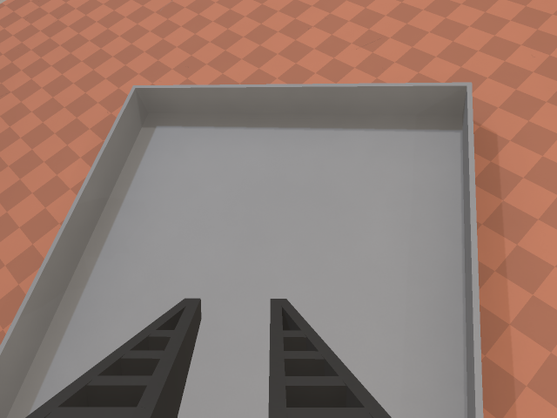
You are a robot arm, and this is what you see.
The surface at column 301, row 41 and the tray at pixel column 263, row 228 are 0.160 m apart.
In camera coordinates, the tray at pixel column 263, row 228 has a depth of 0.261 m.
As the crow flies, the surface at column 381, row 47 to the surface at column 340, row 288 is 0.181 m.
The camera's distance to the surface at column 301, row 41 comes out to 0.352 m.
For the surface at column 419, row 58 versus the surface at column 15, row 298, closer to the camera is the surface at column 15, row 298.
